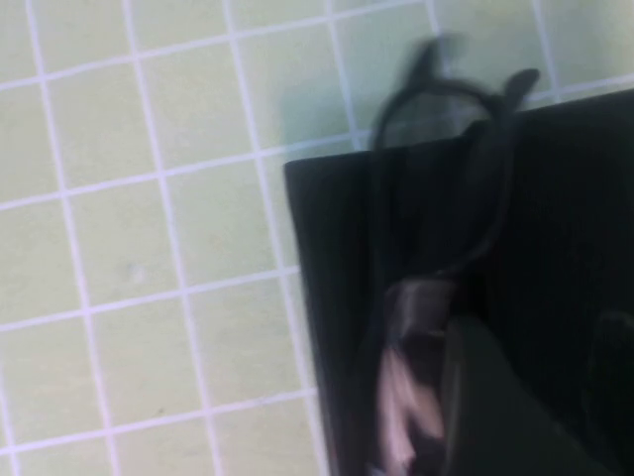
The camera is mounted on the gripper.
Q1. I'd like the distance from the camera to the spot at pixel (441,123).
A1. 23.8 cm.

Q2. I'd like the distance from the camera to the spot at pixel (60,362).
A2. 23.8 cm.

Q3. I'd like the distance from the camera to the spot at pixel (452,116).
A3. 23.8 cm.

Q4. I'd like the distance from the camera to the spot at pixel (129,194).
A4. 24.0 cm.

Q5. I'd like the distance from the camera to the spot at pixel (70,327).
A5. 23.9 cm.

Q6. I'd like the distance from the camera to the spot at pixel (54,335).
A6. 23.9 cm.

